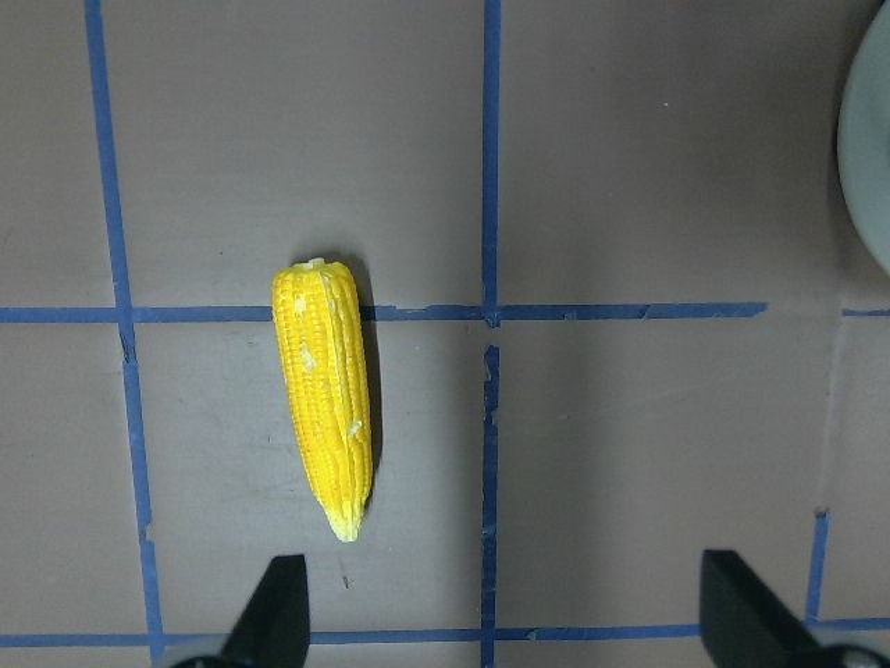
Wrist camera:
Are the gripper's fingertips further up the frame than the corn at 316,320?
No.
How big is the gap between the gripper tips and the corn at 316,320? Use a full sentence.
The gap between the jaw tips and the corn at 316,320 is about 9.4 inches.
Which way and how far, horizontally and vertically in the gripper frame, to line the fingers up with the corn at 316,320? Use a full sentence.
The alignment correction needed for the corn at 316,320 in the gripper's frame is 3.6 inches left and 1.7 inches up.
